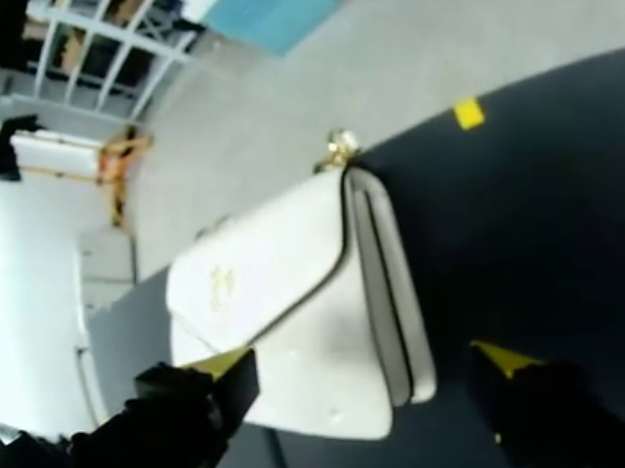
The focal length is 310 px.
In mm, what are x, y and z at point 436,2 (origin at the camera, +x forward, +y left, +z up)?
(962, -479, 985)

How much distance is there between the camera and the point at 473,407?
0.446ft

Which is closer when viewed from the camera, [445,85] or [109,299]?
[445,85]

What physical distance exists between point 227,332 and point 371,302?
0.304 ft

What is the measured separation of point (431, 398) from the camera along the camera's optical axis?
0.503 ft

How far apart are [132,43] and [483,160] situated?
118.97 inches

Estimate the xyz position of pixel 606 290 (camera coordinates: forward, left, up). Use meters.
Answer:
(0.097, -0.139, -0.028)

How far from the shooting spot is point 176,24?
87.84 inches

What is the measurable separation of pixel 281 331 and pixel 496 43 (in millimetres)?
1180

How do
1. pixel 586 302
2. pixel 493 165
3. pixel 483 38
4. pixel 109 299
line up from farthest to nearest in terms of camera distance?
pixel 109 299
pixel 483 38
pixel 493 165
pixel 586 302

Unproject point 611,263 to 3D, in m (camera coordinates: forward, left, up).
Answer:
(0.097, -0.141, -0.015)

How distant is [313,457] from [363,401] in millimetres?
143

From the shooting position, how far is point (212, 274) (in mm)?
192

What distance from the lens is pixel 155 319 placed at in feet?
1.363

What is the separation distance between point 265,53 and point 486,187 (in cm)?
186.4

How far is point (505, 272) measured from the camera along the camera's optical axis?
0.441ft

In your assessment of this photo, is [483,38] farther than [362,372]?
Yes

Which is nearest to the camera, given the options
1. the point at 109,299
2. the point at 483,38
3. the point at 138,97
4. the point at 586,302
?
the point at 586,302

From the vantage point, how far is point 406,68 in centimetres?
103.2

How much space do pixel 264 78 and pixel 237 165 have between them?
0.522 metres

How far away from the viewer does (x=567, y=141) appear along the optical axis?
11.4cm

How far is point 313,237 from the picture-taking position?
14.2 cm

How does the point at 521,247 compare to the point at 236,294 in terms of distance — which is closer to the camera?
the point at 521,247
